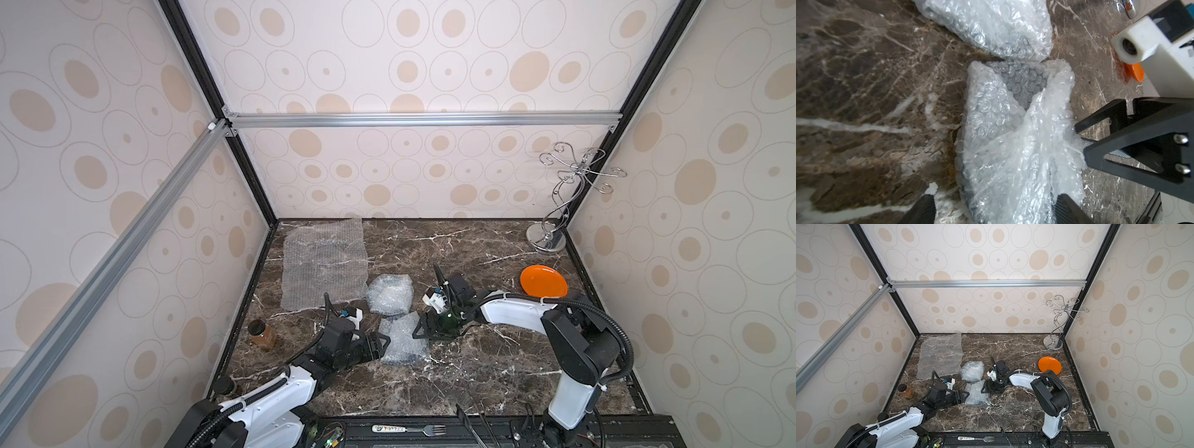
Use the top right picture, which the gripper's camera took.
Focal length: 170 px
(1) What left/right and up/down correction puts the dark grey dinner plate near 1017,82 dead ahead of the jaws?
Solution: 1 inch right; 2 inches up
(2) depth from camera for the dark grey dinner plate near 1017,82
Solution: ~5 inches
